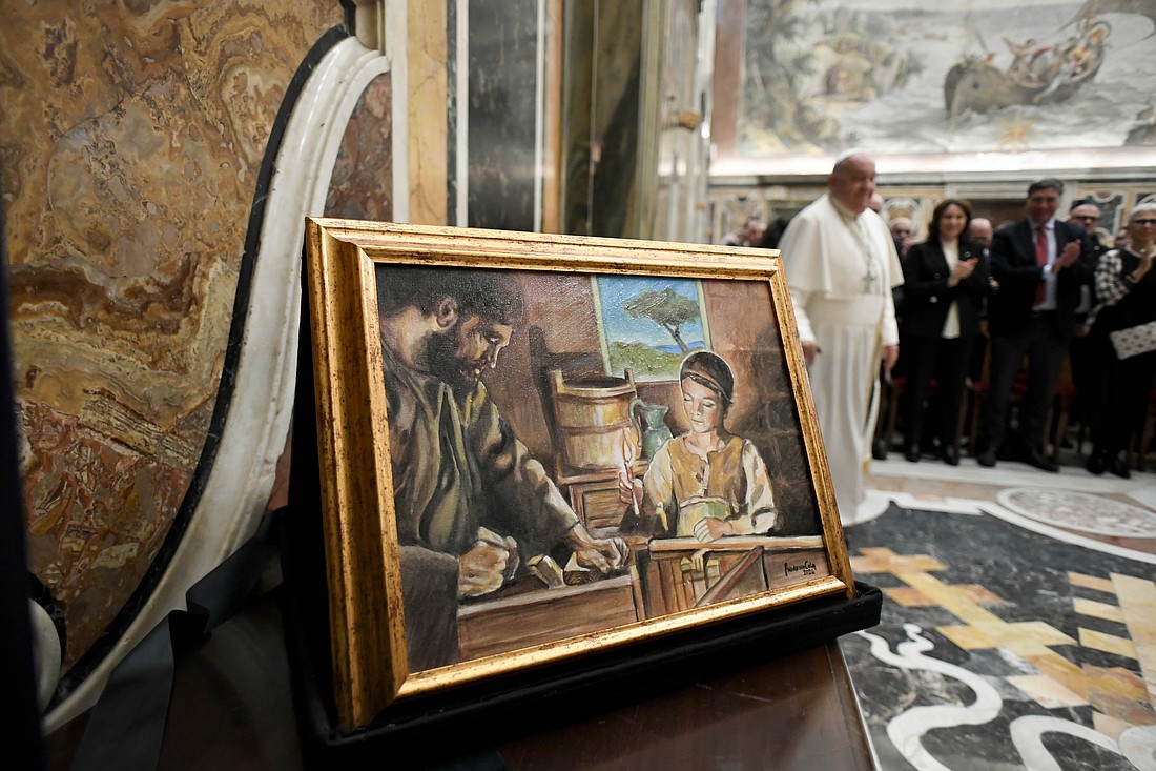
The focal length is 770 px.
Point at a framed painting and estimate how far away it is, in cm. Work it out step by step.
Location: (554, 455)
Edges: (295, 460), (822, 450)
Size in the image = sqrt((822 - 295)^2 + (460 - 450)^2) = 527 px
Real size ≈ 57.7 cm
Depth = focal length * real size / size in the image = 770 * 57.7 / 527 = 84.3 cm
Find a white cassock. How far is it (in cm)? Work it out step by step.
Location: (844, 326)
Edges: (828, 195), (851, 521)
Size in the image = sqrt((851 - 828)^2 + (521 - 195)^2) = 327 px
Real size ≈ 135.7 cm
Depth = focal length * real size / size in the image = 770 * 135.7 / 327 = 319.5 cm
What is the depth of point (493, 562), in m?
0.775
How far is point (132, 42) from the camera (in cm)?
85.5
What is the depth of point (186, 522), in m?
1.008
